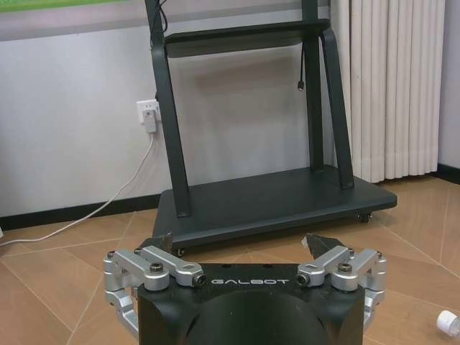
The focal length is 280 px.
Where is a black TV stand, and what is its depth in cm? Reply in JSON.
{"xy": [218, 211], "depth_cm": 84.9}
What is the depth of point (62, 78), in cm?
101.8
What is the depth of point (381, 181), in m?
1.137
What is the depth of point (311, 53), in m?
0.975
